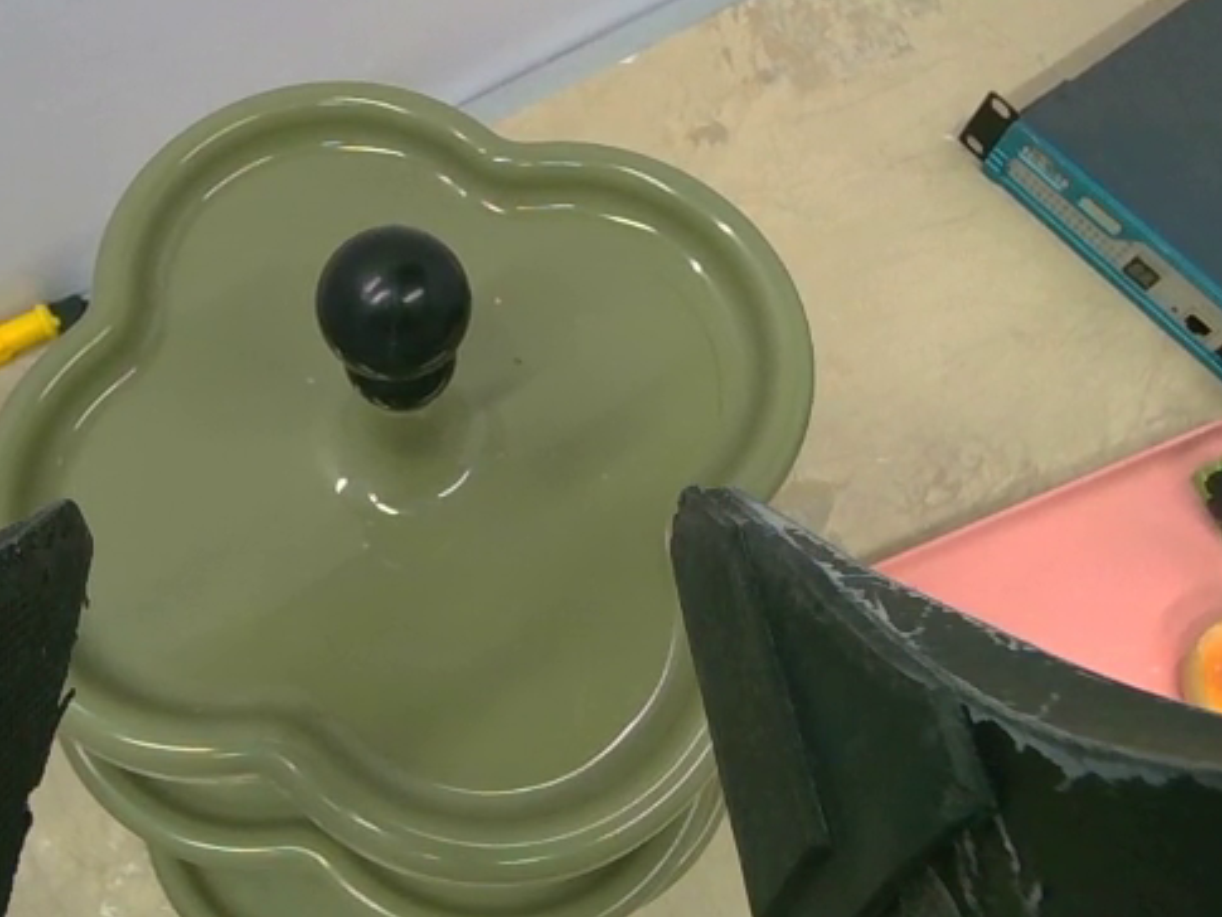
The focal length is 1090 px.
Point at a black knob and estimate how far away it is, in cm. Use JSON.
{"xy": [389, 301], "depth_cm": 20.1}
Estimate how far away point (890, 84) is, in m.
0.629
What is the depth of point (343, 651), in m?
0.238
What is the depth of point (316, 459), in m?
0.259
